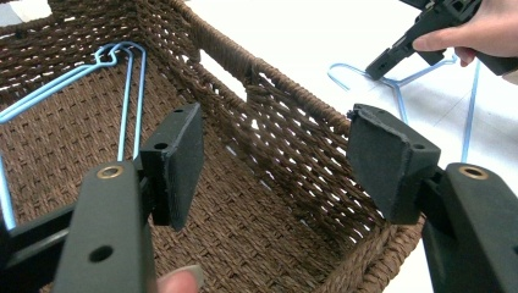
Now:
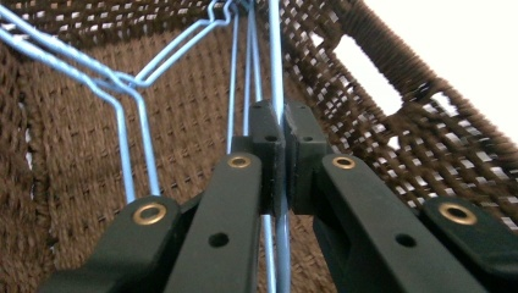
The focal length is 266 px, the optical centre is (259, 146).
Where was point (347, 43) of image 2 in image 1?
[203, 54]
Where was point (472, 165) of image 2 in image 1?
[298, 122]
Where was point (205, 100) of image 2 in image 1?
[100, 133]
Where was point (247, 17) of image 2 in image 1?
[141, 57]
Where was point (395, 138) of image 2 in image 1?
[254, 121]
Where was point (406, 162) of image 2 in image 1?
[267, 139]
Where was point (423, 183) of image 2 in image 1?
[281, 153]
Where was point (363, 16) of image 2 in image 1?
[198, 28]
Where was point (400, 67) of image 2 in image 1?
[231, 59]
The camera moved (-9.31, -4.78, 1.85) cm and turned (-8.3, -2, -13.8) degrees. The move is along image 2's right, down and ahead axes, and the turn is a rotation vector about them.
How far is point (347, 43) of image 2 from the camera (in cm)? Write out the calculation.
In image 1: (203, 54)
Lens distortion: small
Without the rotation = (203, 54) rotated by (8.3, 2, 13.8) degrees = (239, -1)
Disparity in x = 239 − 347 = -108 px
Pixels from centre = 239 − 259 = -20 px
Depth = (focal length × move right − pixels from centre × move ahead) ÷ disparity = (266 × (-9.31) − (-20) × 1.85) ÷ (-108) = (-2476.46 − (-37)) ÷ (-108) = -2439.46 ÷ (-108) = 22.6 cm
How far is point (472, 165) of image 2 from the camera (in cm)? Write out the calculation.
In image 1: (298, 122)
Lens distortion: small
Without the rotation = (298, 122) rotated by (8.3, 2, 13.8) degrees = (318, 94)
Disparity in x = 318 − 472 = -154 px
Pixels from centre = 318 − 259 = 59 px
Depth = (focal length × move right − pixels from centre × move ahead) ÷ disparity = (266 × (-9.31) − 59 × 1.85) ÷ (-154) = (-2476.46 − 109.15) ÷ (-154) = -2585.61 ÷ (-154) = 16.8 cm
